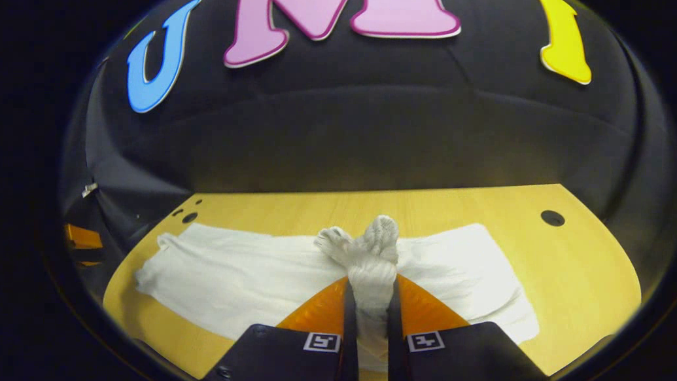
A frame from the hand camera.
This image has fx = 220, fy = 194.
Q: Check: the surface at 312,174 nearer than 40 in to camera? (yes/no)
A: Yes.
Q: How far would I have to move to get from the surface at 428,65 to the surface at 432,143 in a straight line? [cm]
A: Approx. 19.6 cm.
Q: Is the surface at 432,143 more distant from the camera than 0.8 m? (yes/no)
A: No.
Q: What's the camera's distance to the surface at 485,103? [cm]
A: Approx. 31.8 cm.
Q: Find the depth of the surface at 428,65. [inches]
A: Approx. 11.8 in.
